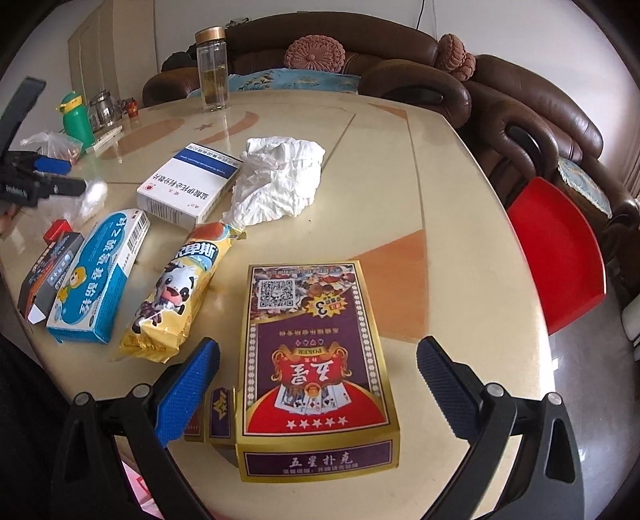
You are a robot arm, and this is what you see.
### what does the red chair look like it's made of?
it looks like it's made of plastic.

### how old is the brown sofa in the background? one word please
unknown

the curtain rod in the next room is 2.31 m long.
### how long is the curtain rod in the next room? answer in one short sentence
the curtain rod in the next room is 2.31 m long.

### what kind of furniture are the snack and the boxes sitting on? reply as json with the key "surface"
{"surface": "table"}

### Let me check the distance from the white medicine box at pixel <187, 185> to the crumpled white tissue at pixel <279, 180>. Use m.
About 0.075 m

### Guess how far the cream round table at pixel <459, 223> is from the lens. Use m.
About 0.194 m

